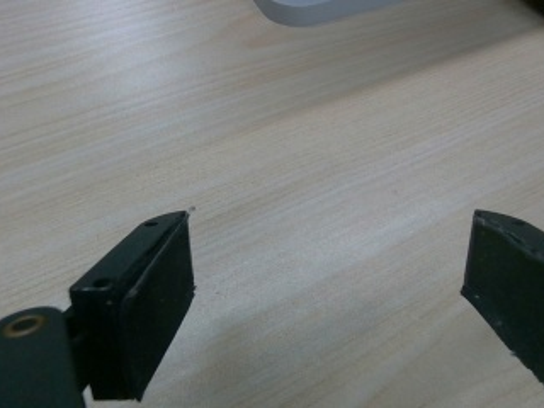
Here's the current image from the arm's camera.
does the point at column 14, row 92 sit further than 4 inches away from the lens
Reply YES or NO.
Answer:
YES
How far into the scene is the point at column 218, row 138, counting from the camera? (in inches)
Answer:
Maybe 6.9 inches.
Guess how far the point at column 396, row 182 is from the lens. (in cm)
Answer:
Close to 16.1 centimetres.
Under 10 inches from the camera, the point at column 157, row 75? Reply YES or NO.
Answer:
YES
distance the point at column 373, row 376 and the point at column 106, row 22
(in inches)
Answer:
Roughly 9.1 inches.
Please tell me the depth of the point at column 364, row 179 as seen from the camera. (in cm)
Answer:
The point at column 364, row 179 sits about 16.3 centimetres away.
